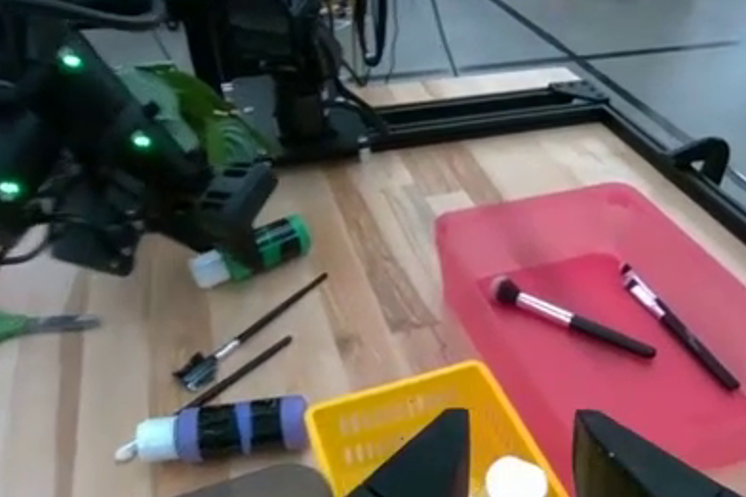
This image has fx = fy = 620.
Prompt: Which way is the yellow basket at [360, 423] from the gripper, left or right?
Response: left

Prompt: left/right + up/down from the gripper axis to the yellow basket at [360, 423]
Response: 7.4 cm to the left / 13.0 cm down

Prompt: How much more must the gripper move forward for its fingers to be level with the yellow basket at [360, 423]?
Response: 23.3 cm

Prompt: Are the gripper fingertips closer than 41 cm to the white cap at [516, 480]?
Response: yes

